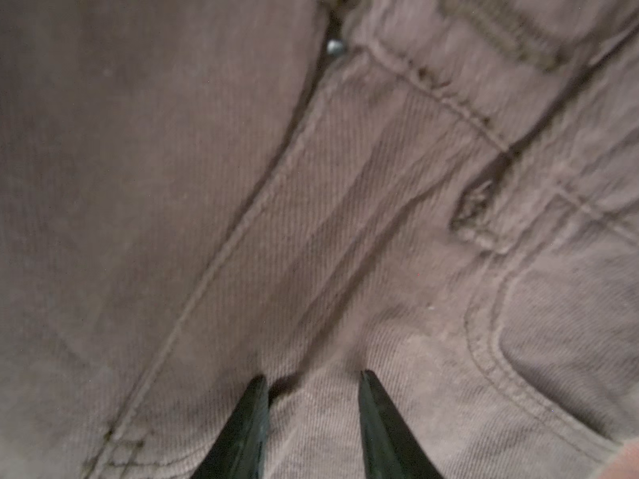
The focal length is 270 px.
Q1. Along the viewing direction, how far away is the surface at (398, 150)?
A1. Approximately 7.2 cm.

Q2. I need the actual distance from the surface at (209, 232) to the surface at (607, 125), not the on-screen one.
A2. Approximately 11.1 cm.

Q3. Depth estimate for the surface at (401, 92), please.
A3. Approximately 6.9 cm.

